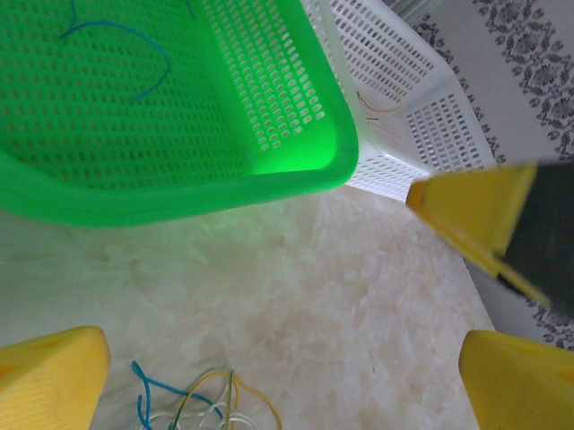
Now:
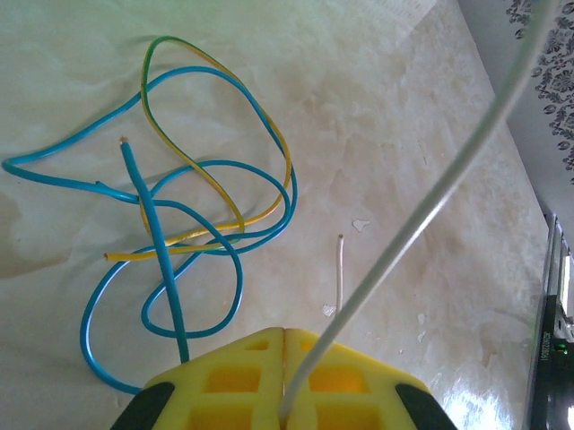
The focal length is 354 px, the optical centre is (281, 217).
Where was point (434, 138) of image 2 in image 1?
[388, 347]
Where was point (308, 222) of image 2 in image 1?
out of view
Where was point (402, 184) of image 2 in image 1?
[344, 396]
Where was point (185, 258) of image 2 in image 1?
out of view
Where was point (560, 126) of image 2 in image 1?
[542, 319]
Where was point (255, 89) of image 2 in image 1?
[229, 340]
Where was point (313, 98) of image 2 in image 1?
[273, 336]
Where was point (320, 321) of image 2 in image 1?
out of view
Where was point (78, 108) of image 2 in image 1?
[119, 375]
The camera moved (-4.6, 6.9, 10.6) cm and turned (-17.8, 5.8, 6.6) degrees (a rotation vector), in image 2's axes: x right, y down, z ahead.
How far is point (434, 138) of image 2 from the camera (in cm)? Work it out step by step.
Same point in image 1: (388, 347)
Lens distortion: small
With the camera's turn undone = (388, 347) rotated by (17.8, -5.8, -6.6) degrees = (352, 220)
Disparity in x = 352 - 434 = -82 px
Pixels from centre = 352 - 281 = 71 px
Depth = (focal length · move right - pixels from centre · move ahead) / disparity = (354 · (-4.6) - 71 · 10.6) / (-82) = (-1628.4 - 752.6) / (-82) = -2381 / (-82) = 29.0 cm
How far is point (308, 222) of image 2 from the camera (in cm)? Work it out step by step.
Same point in image 1: out of view, so can't triangulate
Estimated depth ≈ 15.9 cm
